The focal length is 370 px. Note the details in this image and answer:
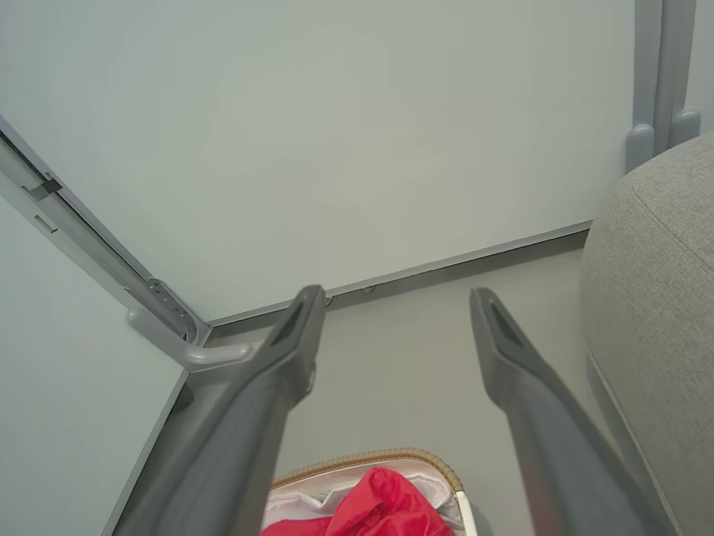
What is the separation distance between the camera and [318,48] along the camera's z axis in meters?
0.503

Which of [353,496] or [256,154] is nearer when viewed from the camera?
[353,496]

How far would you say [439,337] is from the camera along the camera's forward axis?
674mm

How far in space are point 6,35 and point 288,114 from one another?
1.344ft

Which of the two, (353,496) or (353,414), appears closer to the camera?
(353,496)

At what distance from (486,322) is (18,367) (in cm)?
68.2

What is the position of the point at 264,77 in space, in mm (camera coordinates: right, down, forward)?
(-134, -277, 534)

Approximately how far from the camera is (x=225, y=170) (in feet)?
2.084

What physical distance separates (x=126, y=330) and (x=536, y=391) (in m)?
0.771

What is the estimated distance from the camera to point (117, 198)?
27.13 inches

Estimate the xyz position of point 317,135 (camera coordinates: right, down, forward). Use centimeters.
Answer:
(-6.1, -20.9, 58.2)

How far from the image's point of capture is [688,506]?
0.249 metres

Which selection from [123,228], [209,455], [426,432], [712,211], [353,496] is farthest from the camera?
[123,228]

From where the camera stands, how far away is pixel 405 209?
649 mm

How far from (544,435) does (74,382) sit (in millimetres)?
724

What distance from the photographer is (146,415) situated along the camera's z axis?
683 millimetres

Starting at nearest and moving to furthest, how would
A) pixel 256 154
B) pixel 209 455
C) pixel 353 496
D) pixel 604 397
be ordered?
pixel 209 455
pixel 353 496
pixel 604 397
pixel 256 154

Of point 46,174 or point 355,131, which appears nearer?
point 355,131

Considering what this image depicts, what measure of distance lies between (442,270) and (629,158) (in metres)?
0.401

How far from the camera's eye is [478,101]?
524 mm

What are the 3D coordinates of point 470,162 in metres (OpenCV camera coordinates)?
(0.186, -0.172, 0.583)

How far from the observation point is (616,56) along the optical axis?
0.465 metres

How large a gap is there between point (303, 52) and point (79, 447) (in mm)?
676
